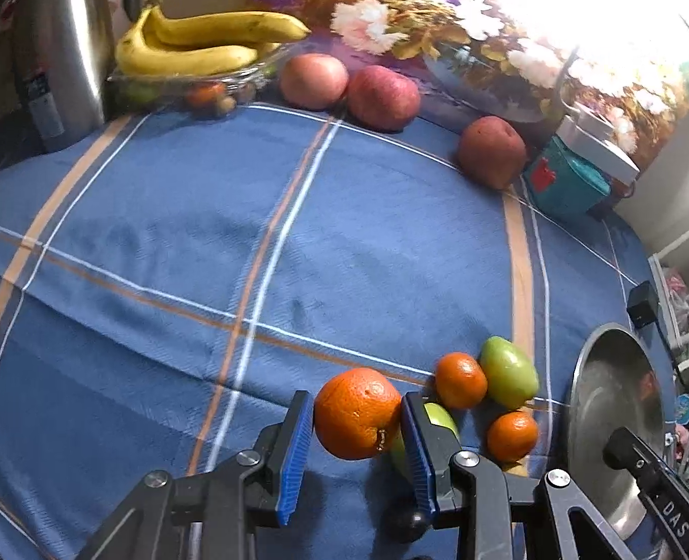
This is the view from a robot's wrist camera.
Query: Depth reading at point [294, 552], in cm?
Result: 12.4
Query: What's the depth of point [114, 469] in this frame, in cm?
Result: 12.0
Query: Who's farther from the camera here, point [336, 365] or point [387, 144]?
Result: point [387, 144]
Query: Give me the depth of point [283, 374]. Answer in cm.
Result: 17.4
